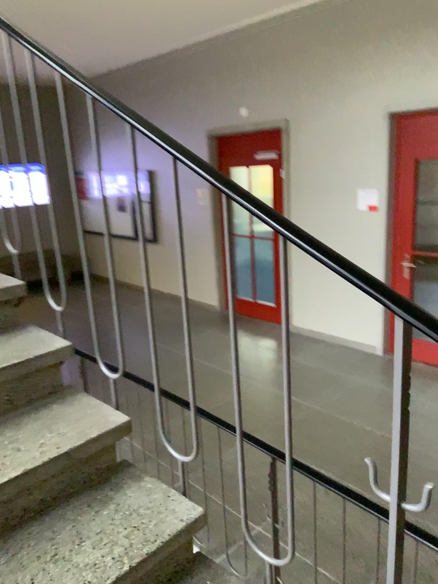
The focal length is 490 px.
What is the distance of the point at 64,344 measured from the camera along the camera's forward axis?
1557mm

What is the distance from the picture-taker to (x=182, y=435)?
2787mm

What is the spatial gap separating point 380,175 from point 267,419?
2.58 meters

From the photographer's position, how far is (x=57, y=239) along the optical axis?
63.1 inches

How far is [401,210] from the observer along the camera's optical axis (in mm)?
4750

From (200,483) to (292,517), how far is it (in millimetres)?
493

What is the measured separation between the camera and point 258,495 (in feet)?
10.0

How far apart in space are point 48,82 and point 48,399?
3.16ft

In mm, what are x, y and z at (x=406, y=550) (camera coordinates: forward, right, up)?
(1733, 669, -940)

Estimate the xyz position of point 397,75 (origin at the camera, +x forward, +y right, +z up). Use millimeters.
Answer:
(4414, 1621, 1906)

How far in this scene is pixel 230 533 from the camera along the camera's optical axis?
2678 millimetres

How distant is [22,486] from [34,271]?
82 centimetres

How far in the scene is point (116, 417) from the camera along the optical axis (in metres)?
1.38

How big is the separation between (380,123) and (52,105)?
3914 mm

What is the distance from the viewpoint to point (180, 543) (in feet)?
3.95

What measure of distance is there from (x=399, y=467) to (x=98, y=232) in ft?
3.12

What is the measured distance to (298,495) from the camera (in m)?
2.91

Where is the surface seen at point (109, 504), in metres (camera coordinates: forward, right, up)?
(1.27, -0.28, -0.57)
